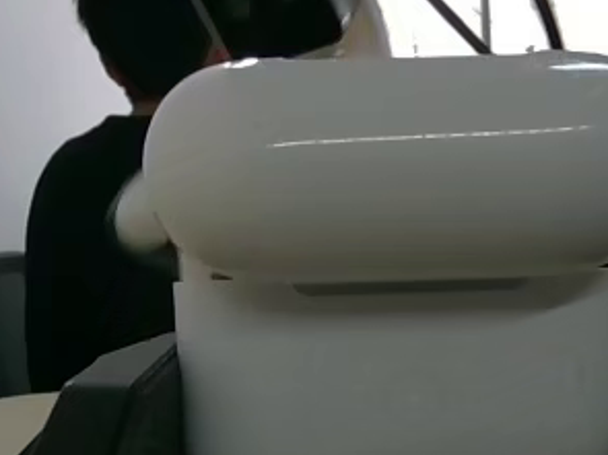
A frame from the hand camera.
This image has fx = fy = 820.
camera-to-spot at 534,87 distance (inches):
3.0
camera-to-spot at 324,87 distance (inches):
3.1
camera-to-spot at 287,414 distance (inches):
3.4
camera-to-spot at 332,126 distance (inches):
3.0
camera-to-spot at 351,151 distance (inches):
3.0
